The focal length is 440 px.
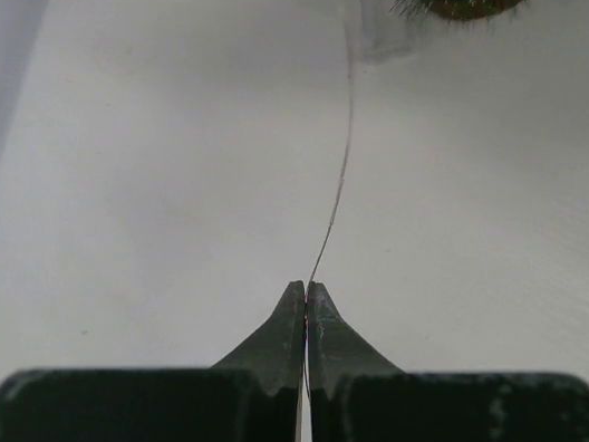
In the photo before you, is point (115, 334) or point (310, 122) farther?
point (115, 334)

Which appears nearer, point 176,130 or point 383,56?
point 383,56

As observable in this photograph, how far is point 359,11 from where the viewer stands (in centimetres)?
30.0

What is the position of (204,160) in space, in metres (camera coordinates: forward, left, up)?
(0.370, 0.075, 0.051)

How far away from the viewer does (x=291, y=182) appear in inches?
12.61

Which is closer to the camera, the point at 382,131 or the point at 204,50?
the point at 382,131

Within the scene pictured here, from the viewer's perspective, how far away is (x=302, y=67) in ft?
1.057

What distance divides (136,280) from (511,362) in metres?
0.318

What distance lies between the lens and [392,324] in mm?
271

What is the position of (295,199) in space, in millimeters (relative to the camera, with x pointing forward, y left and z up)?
(317, -1, 16)

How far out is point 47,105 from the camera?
51.4cm

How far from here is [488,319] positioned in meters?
0.241

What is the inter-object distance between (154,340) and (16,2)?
1.421 ft

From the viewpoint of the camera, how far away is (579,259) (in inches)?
8.62

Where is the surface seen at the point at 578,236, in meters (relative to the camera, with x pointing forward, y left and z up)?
(0.220, -0.148, -0.008)

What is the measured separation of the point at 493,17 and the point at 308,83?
127mm

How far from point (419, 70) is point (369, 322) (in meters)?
0.163

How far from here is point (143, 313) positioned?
1.303ft

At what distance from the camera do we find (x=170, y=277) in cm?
38.2

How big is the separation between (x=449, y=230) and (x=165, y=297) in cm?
24.9

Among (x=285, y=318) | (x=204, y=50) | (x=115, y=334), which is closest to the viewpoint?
(x=285, y=318)

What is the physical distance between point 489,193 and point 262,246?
0.164 m

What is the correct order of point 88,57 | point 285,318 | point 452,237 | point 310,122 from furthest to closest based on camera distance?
point 88,57, point 310,122, point 452,237, point 285,318
